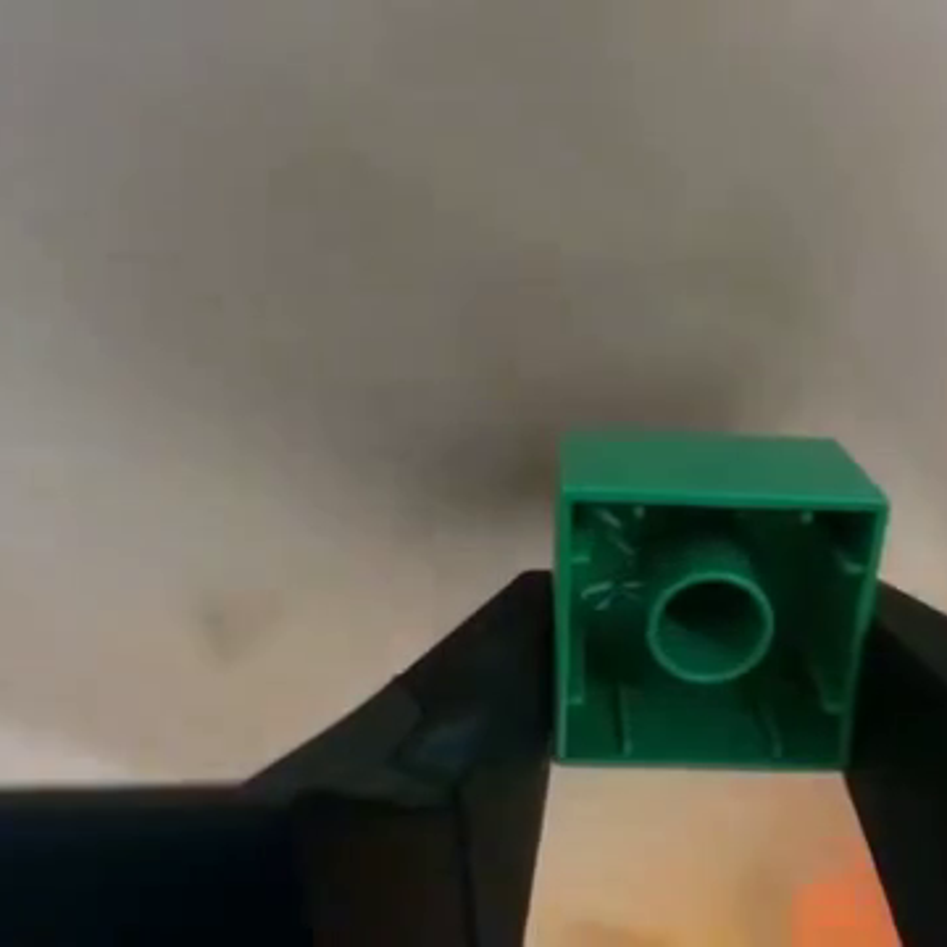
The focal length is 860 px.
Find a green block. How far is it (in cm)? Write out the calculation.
Pixel: (756, 530)
Edge pixels: (713, 767), (725, 436)
Span in pixels = √((725 − 713)² + (767 − 436)²) = 331 px
True span ≈ 3.6 cm
Distance from the camera = focal length × true span ÷ span in pixels = 860 × 3.6 ÷ 331 = 9.4 cm
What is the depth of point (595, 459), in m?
0.090
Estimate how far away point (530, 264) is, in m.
0.094
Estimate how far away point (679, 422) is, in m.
0.111
